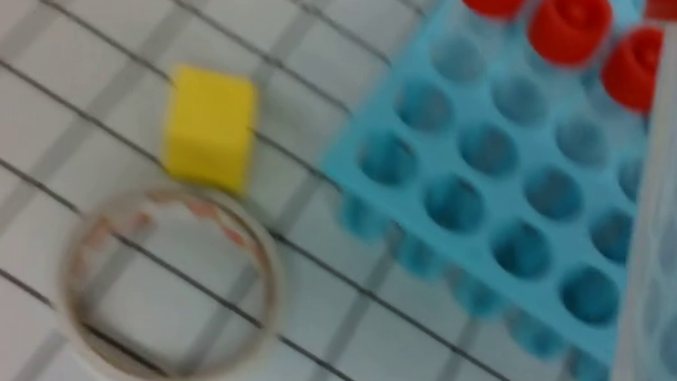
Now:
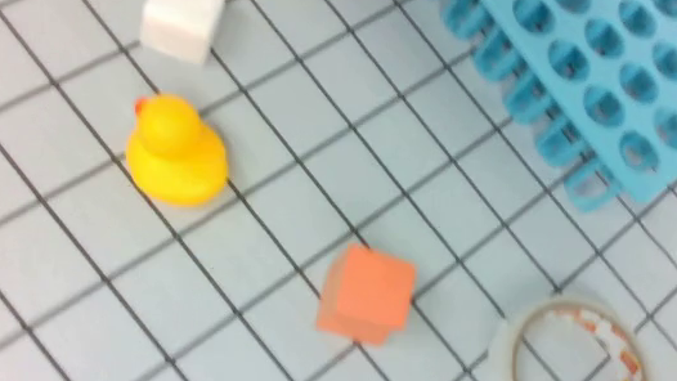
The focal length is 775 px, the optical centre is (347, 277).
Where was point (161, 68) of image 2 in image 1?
out of view
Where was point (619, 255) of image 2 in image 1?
out of view
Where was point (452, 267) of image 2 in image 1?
out of view
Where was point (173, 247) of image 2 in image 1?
out of view
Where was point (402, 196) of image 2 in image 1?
out of view
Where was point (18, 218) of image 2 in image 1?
out of view
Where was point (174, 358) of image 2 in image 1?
out of view
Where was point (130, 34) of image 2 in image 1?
out of view
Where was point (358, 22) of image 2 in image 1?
out of view
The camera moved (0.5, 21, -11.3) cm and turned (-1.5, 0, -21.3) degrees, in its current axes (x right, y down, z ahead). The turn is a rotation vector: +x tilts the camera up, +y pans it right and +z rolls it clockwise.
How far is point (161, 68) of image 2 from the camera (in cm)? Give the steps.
In image 1: out of view, so can't triangulate
Estimated depth: about 41.1 cm
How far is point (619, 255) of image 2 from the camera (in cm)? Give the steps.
In image 1: out of view, so can't triangulate
Estimated depth: about 47.5 cm
